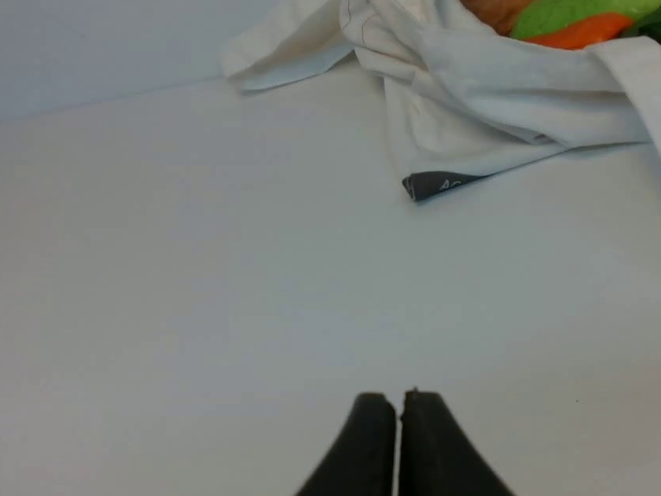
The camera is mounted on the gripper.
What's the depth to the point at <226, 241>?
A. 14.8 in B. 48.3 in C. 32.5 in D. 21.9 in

A. 14.8 in

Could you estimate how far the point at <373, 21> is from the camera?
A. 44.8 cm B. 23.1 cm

A. 44.8 cm

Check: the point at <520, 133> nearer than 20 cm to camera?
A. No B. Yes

A. No

